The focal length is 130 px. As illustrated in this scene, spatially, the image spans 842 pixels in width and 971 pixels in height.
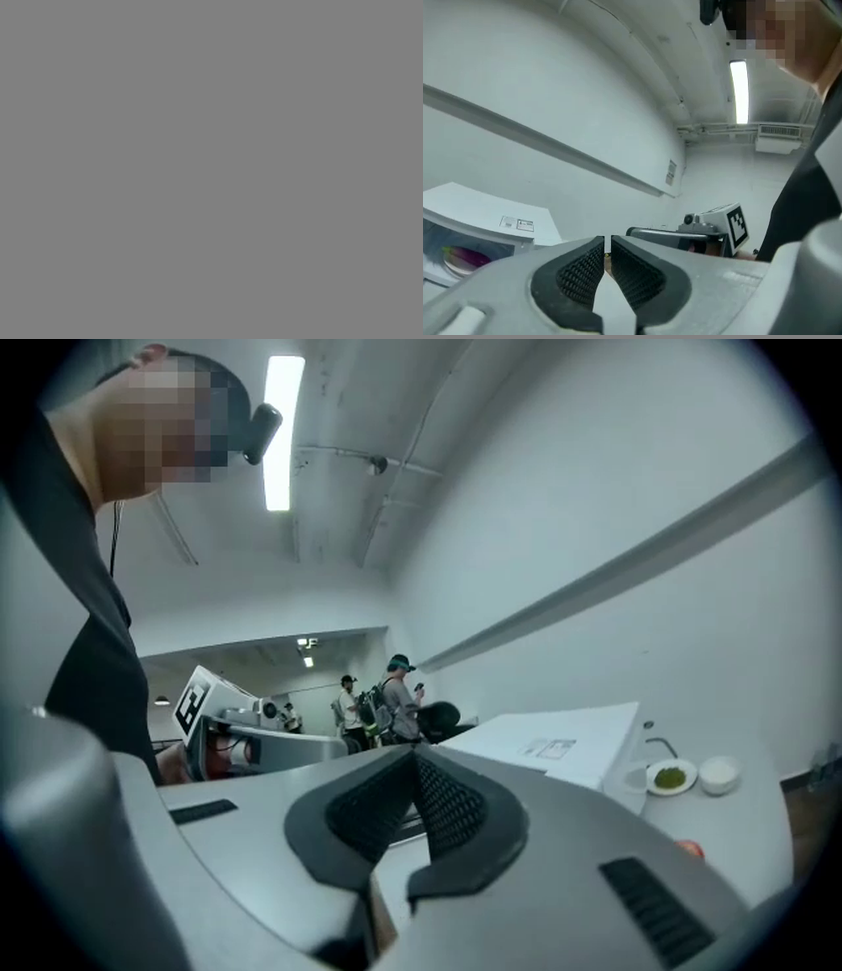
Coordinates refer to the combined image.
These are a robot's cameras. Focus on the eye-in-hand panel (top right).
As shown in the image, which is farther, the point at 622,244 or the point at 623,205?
the point at 623,205

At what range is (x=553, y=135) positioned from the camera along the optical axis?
108.3 cm

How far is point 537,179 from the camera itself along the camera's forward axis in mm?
1082

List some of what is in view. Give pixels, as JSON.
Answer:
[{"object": "eggplant", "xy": [469, 257]}]

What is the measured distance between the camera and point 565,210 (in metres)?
1.33

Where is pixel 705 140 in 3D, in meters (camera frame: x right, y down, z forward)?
(2.103, -0.770, 3.463)

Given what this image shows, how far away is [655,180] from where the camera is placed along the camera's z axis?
8.393ft

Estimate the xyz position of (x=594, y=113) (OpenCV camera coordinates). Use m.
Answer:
(-0.439, -0.666, 1.418)

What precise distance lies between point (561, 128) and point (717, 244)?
1.39 metres

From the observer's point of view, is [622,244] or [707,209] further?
[707,209]

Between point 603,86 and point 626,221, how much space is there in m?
2.13

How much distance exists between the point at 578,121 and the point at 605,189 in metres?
0.99

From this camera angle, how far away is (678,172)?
11.225 ft

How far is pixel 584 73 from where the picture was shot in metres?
1.25

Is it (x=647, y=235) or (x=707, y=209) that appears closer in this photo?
(x=647, y=235)

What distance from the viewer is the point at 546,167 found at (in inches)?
45.10

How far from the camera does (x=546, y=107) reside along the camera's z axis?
99.9 cm

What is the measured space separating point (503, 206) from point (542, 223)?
16.1 cm
